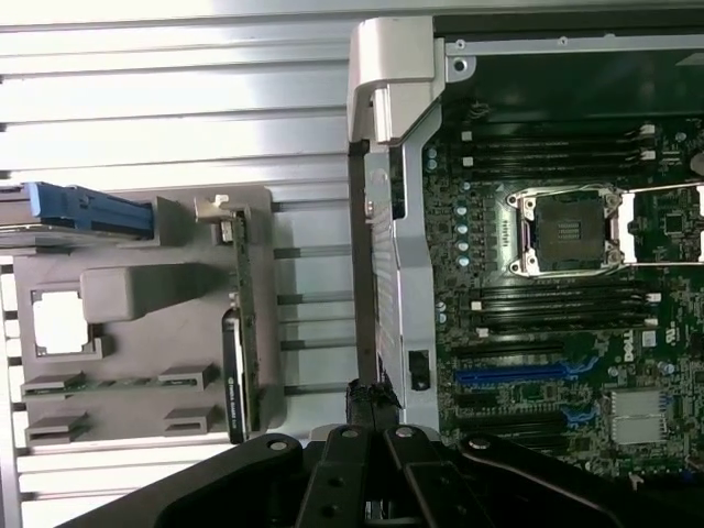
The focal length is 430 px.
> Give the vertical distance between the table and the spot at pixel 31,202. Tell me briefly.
The spot at pixel 31,202 is 164 millimeters above the table.
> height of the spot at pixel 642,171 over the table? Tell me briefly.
Measured up from the table, the spot at pixel 642,171 is at 20 millimeters.
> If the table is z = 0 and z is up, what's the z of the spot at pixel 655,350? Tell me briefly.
Measured up from the table, the spot at pixel 655,350 is at 18 millimeters.
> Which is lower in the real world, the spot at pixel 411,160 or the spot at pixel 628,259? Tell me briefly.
The one that's lower is the spot at pixel 628,259.
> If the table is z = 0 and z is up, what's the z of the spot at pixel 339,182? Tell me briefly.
Relative to the table, the height of the spot at pixel 339,182 is 0 millimeters.
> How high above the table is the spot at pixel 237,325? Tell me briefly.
Measured up from the table, the spot at pixel 237,325 is at 80 millimeters.
